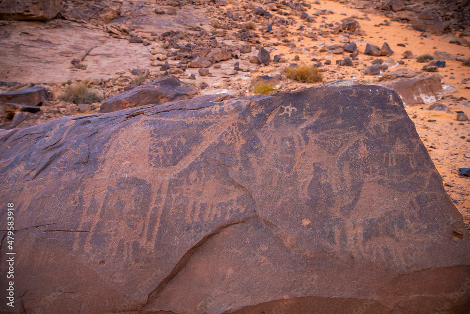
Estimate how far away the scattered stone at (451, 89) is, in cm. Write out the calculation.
Endpoints: (442, 89), (457, 90)
Physical size ≈ 27.4 cm
Apparent size = √((457 - 442)² + (90 - 89)²) = 15 px
Focal length ≈ 270 px
Depth = focal length · physical size / apparent size = 270 · 27.4 / 15 = 493.2 cm
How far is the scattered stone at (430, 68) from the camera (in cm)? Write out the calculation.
Endpoints: (421, 69), (437, 69)
Physical size ≈ 35.7 cm
Apparent size = 437 - 421 = 16 px
Depth = focal length · physical size / apparent size = 270 · 35.7 / 16 = 602.4 cm
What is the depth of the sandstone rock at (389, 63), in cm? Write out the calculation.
Endpoints: (386, 59), (396, 67)
Physical size ≈ 30.9 cm
Apparent size = √((396 - 386)² + (67 - 59)²) = 13 px
Depth = focal length · physical size / apparent size = 270 · 30.9 / 13 = 641.8 cm
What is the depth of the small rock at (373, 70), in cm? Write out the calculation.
Endpoints: (364, 70), (380, 70)
Physical size ≈ 33.9 cm
Apparent size = 380 - 364 = 16 px
Depth = focal length · physical size / apparent size = 270 · 33.9 / 16 = 572.1 cm
